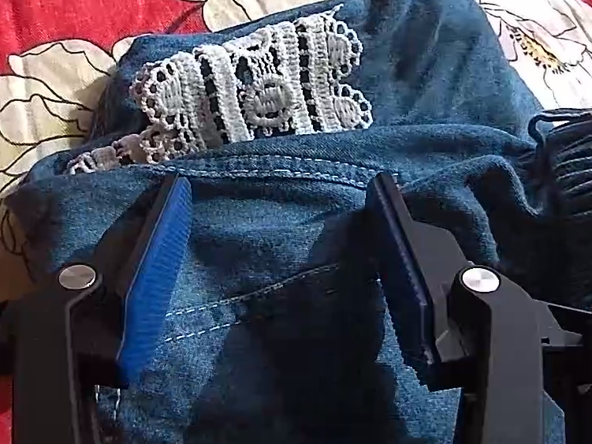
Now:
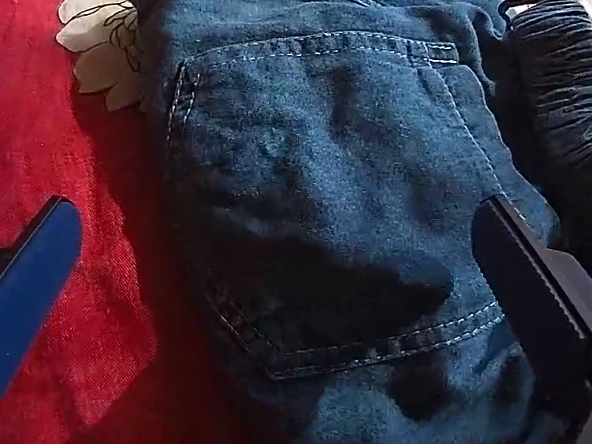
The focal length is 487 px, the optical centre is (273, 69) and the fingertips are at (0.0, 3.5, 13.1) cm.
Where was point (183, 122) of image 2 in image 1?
[112, 418]
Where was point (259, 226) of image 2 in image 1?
out of view
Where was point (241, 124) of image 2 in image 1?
[190, 428]
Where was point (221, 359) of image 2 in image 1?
out of view
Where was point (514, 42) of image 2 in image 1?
[558, 216]
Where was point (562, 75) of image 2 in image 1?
out of view
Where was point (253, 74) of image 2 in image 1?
[196, 358]
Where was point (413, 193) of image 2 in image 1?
out of view
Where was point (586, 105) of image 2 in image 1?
out of view
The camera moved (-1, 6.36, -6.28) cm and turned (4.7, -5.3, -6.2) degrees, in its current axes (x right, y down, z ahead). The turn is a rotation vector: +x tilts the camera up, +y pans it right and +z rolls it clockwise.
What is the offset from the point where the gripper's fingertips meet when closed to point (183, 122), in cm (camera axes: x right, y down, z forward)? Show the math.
Same point in image 1: (112, 418)
Lens distortion: too large to triangulate
Estimated depth ≈ 14.0 cm
Right of the camera = (x − centre x) × depth / focal length = (183 − 273) × 14.0 / 487 = -2.6 cm
Down from the camera = (y − centre y) × depth / focal length = (122 − 69) × 14.0 / 487 = 1.5 cm
From the fingertips = (right, down, depth) − fingertips = (-2.6, 1.5, 14.0) − (0.0, 3.5, 13.1) = (-2.6, -2.0, 0.9) cm
Between the fingers? maybe
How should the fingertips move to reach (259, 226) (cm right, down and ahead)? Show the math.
Same point in image 1: out of view, so can't triangulate
Estimated depth ≈ 12.1 cm
Right of the camera = (x − centre x) × depth / focal length = (259 − 273) × 12.1 / 487 = -0.3 cm
Down from the camera = (y − centre y) × depth / focal length = (226 − 69) × 12.1 / 487 = 3.9 cm
From the fingertips = (right, down, depth) − fingertips = (-0.3, 3.9, 12.1) − (0.0, 3.5, 13.1) = (-0.3, 0.4, -1.0) cm
Between the fingers? yes
